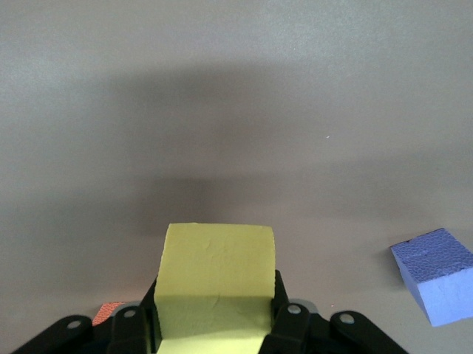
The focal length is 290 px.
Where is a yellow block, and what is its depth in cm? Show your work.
Location: (214, 291)
Opposite edges: (155, 288), (273, 288)
Size in the image = 273 - 155 = 118 px
Real size ≈ 5.0 cm
Distance from the camera = focal length * real size / size in the image = 290 * 5.0 / 118 = 12.3 cm
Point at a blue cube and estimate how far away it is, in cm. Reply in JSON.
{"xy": [436, 265], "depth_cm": 26.9}
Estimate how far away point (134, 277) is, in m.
0.35
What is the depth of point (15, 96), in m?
0.28
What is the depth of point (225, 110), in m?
0.27
